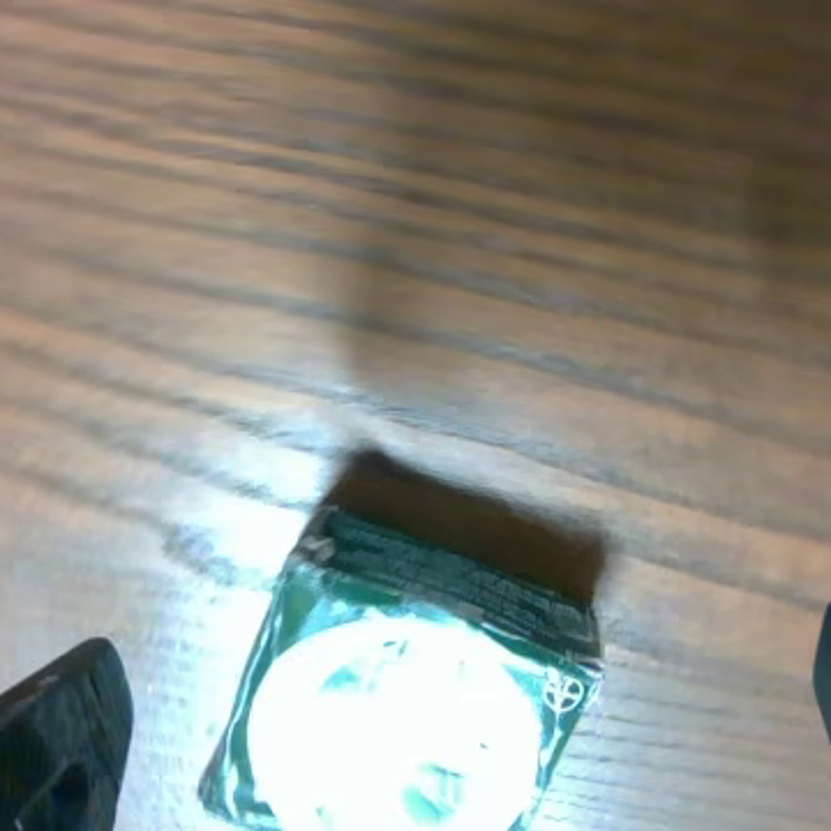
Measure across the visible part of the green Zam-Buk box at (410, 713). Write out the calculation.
True size ≈ 5.9 cm
Endpoints: (252, 653), (552, 767)
Size in the image = √((552 - 252)² + (767 - 653)²) = 321 px
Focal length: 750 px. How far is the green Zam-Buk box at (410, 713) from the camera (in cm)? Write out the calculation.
Distance from the camera = focal length · true size / size in the image = 750 · 5.9 / 321 = 13.8 cm
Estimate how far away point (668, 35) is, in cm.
13.2
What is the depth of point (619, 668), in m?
0.162
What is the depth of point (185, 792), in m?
0.178
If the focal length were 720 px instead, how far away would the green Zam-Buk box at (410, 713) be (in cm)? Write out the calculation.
Distance from the camera = focal length · true size / size in the image = 720 · 5.9 / 321 = 13.2 cm
